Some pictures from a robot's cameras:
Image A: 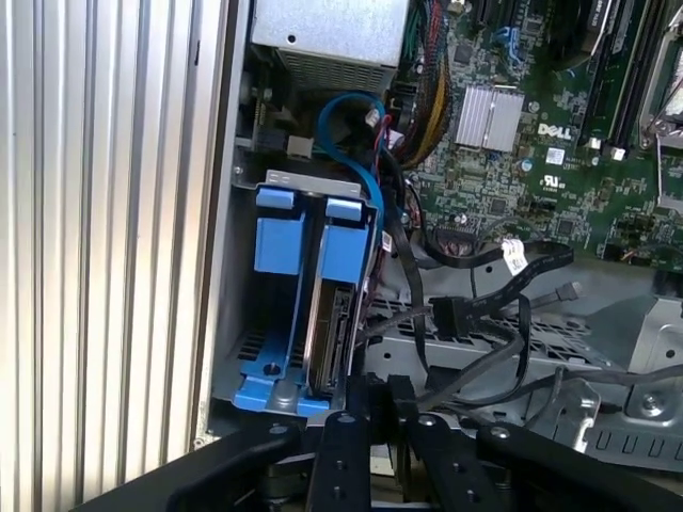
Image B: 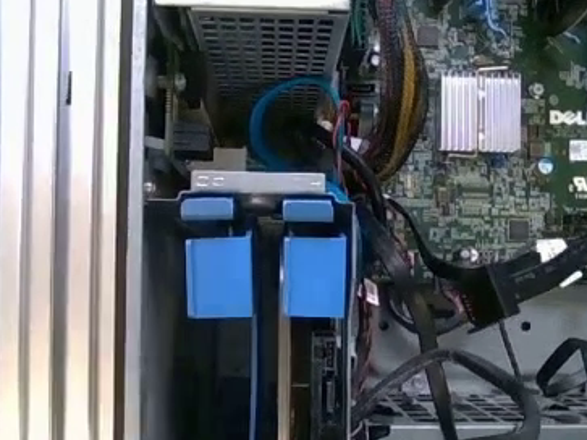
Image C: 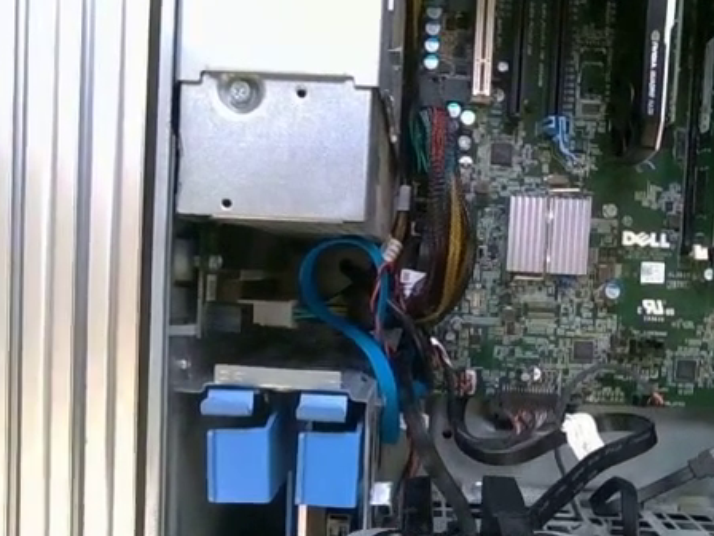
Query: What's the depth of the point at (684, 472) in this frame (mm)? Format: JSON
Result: {"result_mm": 324}
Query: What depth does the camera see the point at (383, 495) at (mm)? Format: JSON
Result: {"result_mm": 267}
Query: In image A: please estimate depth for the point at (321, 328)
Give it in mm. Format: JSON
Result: {"result_mm": 214}
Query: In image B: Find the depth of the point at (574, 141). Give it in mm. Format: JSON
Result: {"result_mm": 355}
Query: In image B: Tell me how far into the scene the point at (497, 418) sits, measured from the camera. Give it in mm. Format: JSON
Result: {"result_mm": 281}
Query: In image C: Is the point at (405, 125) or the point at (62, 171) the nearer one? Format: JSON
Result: {"result": "point at (405, 125)"}
